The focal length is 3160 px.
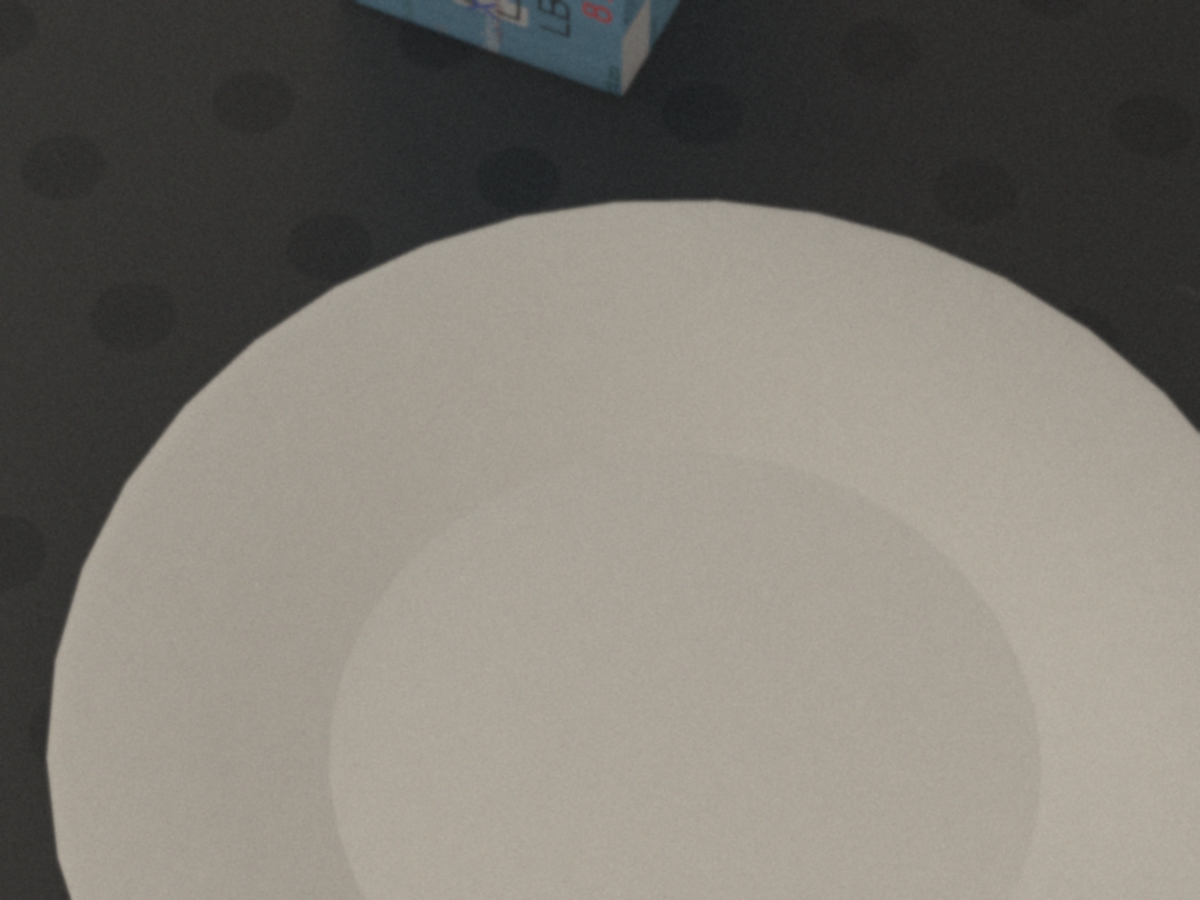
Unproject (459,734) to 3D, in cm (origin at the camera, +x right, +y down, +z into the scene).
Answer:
(-2.5, 5.1, 56.0)

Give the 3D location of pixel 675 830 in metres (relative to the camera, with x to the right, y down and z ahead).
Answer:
(0.013, 0.066, 0.550)

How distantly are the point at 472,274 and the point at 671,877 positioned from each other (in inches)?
4.95

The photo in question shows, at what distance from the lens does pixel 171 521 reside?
56.9 cm

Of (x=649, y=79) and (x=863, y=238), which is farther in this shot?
(x=649, y=79)

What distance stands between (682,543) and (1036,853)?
88mm

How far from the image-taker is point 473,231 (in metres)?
0.603

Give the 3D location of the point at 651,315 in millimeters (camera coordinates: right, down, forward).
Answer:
(10, -26, 601)

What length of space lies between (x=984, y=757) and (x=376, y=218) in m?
0.167

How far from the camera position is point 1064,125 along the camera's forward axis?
0.645 meters

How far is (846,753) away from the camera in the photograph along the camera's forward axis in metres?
0.559

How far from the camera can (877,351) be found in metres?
0.597

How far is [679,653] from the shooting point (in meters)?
0.570

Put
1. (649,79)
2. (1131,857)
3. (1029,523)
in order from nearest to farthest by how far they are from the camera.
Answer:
(1131,857) < (1029,523) < (649,79)

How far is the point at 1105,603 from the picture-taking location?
0.569 metres

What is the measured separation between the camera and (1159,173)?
638 mm

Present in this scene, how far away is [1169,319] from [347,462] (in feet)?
0.538

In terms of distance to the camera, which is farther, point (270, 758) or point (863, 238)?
point (863, 238)

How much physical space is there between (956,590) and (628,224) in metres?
0.095

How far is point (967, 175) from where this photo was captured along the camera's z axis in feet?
2.092

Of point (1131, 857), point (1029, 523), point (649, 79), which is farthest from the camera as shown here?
point (649, 79)

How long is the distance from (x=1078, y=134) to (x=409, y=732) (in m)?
0.193
